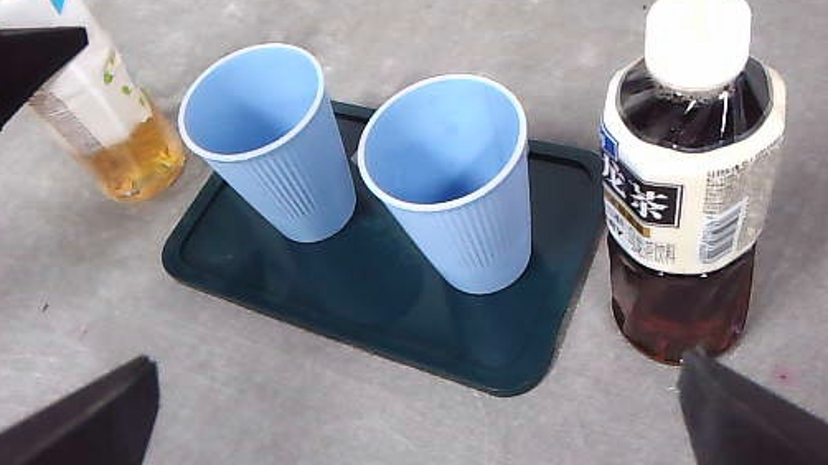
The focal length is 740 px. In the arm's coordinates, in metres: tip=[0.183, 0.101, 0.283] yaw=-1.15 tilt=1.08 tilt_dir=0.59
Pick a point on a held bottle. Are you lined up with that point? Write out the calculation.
Held bottle: pixel (99, 103)
Where the gripper would land if it went straight down: below the image
Gap right in the image ≈ -0.249 m
Gap up in the image ≈ 0.277 m
Image right, in the arm's axes = (cos(yaw), sin(yaw)) = (cos(-1.15), sin(-1.15)) = (0.408, -0.913)
Image up, in the arm's axes = (-sin(yaw), cos(yaw)) = (0.913, 0.408)
Move = gap right × image right + gap up × image up = -0.249 × (0.408, -0.913) + 0.277 × (0.913, 0.408) = (0.151, 0.340) m
Target = tip + move = (0.183, 0.101) + (0.151, 0.340) = (0.334, 0.441) m
Distance to move = √(0.151² + 0.340²) = 0.372 m
Lined up (within 0.02 m)? 0.372 ≥ 0.02, so no
